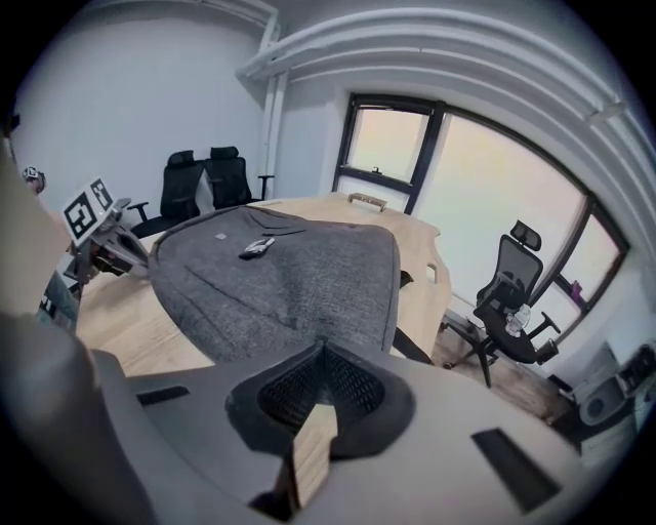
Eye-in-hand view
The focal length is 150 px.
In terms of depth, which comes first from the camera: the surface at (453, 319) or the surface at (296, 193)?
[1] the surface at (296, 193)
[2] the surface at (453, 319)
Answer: 2
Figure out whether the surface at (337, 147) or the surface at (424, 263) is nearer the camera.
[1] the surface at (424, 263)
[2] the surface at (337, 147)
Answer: 1
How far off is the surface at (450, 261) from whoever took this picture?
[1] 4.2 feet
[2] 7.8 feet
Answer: 1
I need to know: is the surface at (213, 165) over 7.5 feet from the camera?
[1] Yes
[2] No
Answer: 2
